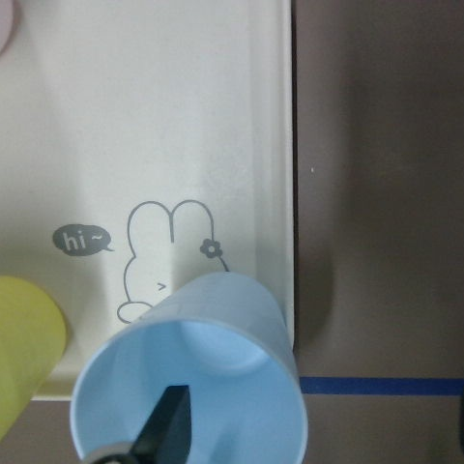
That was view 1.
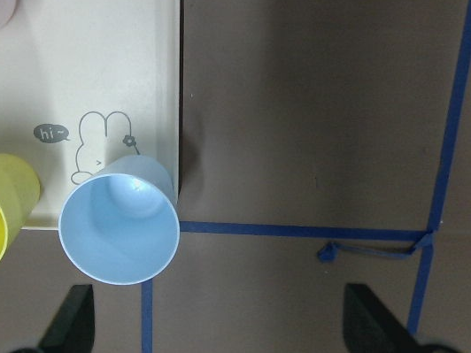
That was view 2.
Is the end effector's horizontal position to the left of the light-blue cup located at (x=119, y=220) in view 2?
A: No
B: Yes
A
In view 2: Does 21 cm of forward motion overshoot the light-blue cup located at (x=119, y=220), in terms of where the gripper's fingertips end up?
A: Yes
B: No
A
